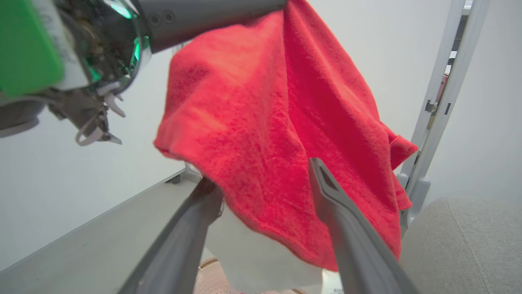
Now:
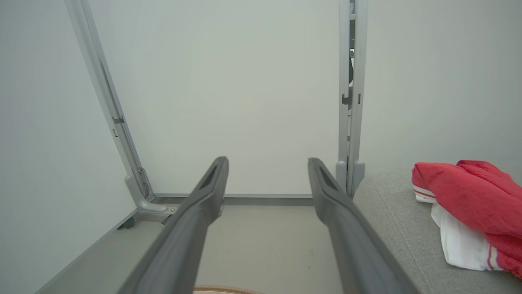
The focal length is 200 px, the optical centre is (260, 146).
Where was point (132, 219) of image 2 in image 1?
[179, 176]
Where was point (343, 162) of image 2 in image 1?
[405, 175]
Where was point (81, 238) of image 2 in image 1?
[135, 183]
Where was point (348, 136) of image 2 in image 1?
[419, 151]
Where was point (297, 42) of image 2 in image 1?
[389, 31]
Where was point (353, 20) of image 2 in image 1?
[466, 16]
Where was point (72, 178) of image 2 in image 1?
[138, 127]
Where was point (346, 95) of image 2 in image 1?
[432, 102]
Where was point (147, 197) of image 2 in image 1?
hidden
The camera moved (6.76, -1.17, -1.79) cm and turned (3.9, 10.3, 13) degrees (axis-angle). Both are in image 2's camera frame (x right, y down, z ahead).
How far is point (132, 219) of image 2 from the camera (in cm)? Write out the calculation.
Match in image 1: (179, 176)
Lens distortion: small
Without the rotation = (179, 176) rotated by (-3.9, -10.3, -13) degrees = (144, 217)
Disparity in x = 144 - 132 = 12 px
Pixels from centre = 144 - 260 = -116 px
Depth = (focal length * move right - pixels from centre * move ahead) / disparity = (200 * 6.76 - (-116) * (-1.79)) / 12 = (1352 - 207.64) / 12 = 1144.36 / 12 = 95.4 cm
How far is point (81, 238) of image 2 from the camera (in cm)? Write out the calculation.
Match in image 1: (135, 183)
Lens distortion: too large to triangulate
Depth by eye ≈ 70.2 cm
